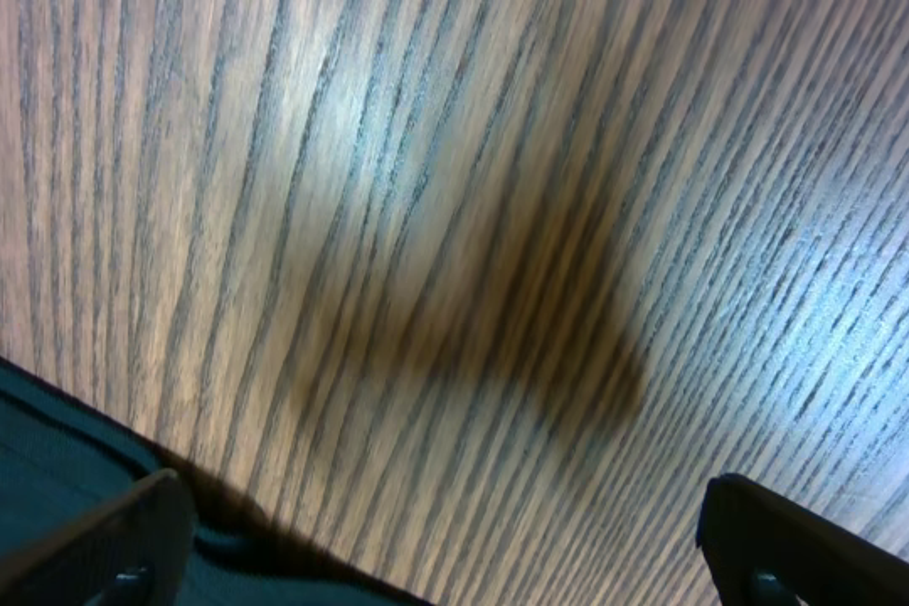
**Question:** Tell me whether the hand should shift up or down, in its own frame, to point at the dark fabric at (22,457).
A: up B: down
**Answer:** B: down

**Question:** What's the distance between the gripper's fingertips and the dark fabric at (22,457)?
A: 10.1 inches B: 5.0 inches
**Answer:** B: 5.0 inches

